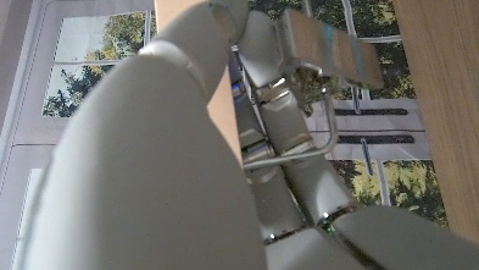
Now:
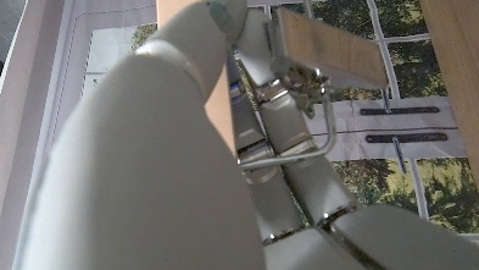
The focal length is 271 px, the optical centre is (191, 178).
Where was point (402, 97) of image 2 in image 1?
[372, 98]
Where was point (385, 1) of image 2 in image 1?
[360, 1]
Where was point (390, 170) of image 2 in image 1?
[357, 171]
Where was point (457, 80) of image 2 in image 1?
[425, 82]
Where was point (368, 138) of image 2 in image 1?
[337, 139]
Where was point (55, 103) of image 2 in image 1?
[21, 93]
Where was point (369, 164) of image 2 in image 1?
[337, 165]
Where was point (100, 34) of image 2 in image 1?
[71, 23]
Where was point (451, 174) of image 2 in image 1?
[416, 176]
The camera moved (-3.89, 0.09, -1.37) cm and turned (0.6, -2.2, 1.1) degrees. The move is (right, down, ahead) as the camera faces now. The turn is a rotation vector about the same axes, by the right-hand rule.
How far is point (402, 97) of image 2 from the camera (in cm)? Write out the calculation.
In image 1: (372, 98)
Lens distortion: small, but non-square pixels can throw off triangulation
Depth by eye: about 46.6 cm
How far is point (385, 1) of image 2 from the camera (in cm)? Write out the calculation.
In image 1: (360, 1)
Lens distortion: small, but non-square pixels can throw off triangulation
Depth by eye: about 53.2 cm
